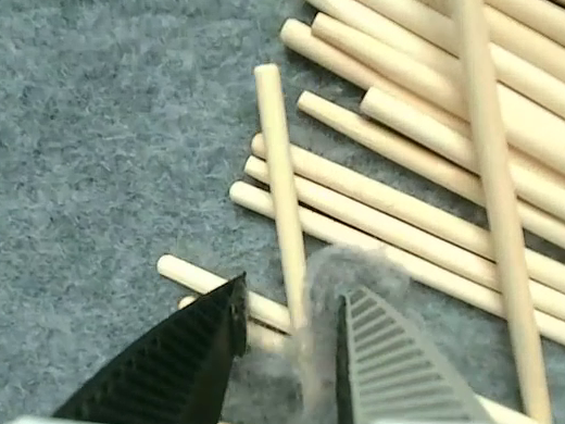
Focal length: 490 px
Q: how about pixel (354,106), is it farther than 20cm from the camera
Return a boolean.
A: false
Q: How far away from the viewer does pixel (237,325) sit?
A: 12.4cm
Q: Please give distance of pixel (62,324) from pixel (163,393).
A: 6.3cm
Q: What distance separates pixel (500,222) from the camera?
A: 10.8cm
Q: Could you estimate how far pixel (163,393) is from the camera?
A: 9.0cm
